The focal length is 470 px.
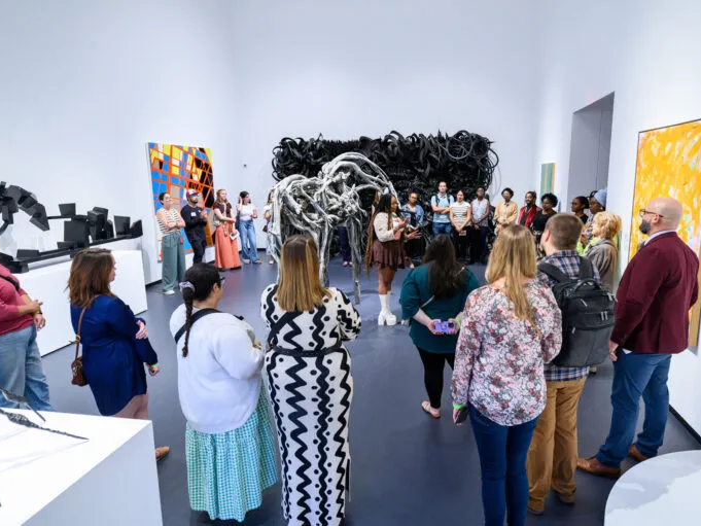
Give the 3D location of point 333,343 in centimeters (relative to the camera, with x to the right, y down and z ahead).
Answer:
(-8, 36, 215)

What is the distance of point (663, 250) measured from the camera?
8.17 ft

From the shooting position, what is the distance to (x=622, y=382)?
106 inches

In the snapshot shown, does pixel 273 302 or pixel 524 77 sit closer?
pixel 273 302

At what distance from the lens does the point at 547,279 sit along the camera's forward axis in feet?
7.58

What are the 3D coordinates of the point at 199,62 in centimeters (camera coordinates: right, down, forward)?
(-304, -404, 963)

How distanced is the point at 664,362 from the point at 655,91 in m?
2.53

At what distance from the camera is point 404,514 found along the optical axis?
2.58m

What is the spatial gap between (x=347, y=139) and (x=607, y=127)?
5950mm

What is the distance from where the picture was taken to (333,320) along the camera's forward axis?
2.11m

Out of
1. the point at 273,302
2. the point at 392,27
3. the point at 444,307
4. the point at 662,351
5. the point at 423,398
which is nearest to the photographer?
the point at 273,302

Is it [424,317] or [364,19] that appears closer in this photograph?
[424,317]

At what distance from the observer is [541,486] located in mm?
2479

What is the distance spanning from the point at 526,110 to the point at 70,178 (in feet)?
29.4

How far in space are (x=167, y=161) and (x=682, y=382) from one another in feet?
26.2

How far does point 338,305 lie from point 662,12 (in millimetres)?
3799

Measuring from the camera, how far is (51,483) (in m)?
1.34

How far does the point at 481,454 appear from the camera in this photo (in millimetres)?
2136

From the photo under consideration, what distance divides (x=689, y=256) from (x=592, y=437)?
1.42 m

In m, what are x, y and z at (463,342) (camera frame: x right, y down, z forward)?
(0.49, 0.34, 2.05)

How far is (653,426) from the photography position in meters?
2.85

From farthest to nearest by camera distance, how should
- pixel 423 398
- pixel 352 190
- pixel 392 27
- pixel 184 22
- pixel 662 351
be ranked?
1. pixel 392 27
2. pixel 184 22
3. pixel 352 190
4. pixel 423 398
5. pixel 662 351

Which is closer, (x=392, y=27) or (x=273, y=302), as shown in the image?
(x=273, y=302)
